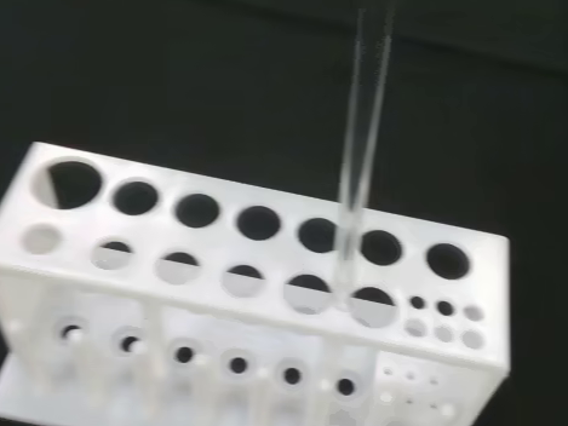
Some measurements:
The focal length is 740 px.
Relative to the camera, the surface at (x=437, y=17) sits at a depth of 58.6 centimetres.
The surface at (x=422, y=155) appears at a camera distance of 49.3 centimetres.
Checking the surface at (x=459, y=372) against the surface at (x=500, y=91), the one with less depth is the surface at (x=459, y=372).
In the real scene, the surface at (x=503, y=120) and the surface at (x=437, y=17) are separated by 11.6 centimetres, point to point.
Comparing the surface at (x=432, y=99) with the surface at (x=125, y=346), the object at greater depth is the surface at (x=432, y=99).
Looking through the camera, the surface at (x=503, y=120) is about 52.1 centimetres away.
